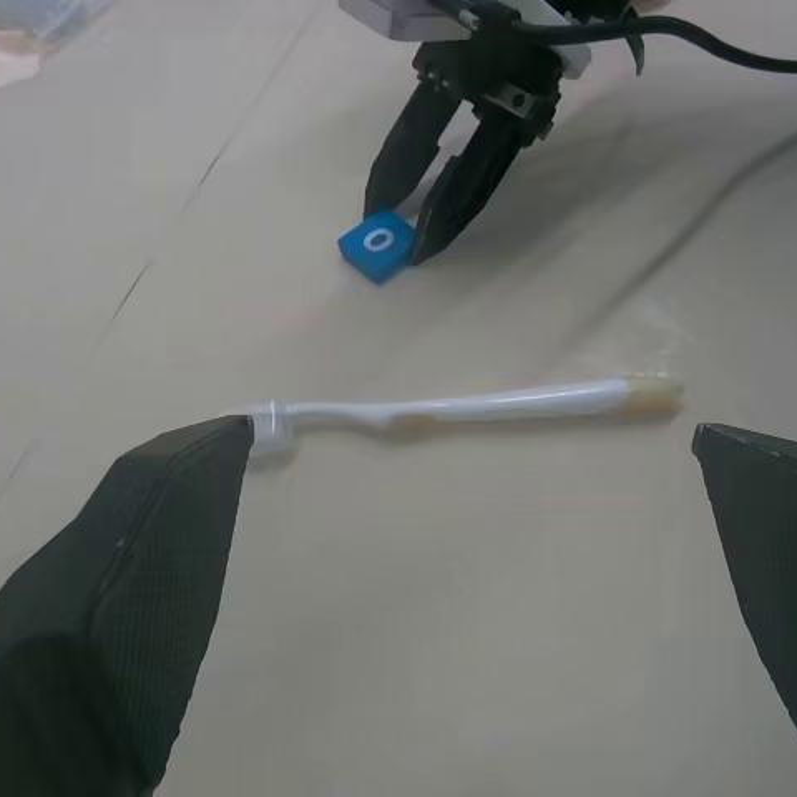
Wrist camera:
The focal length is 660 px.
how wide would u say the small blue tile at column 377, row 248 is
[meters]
0.034 m.
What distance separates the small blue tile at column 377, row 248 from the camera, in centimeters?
32.1 cm.
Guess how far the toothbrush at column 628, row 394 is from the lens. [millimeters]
253 mm.
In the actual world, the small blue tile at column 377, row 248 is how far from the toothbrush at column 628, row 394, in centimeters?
14.3 cm.
